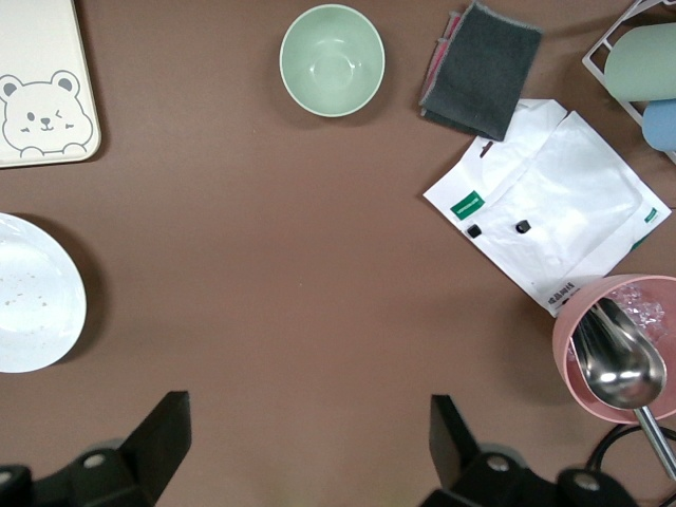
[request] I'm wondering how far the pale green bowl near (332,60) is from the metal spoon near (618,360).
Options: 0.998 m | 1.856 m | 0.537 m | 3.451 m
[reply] 0.537 m
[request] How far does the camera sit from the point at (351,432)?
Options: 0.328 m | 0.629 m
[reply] 0.629 m
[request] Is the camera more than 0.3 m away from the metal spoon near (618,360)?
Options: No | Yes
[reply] Yes
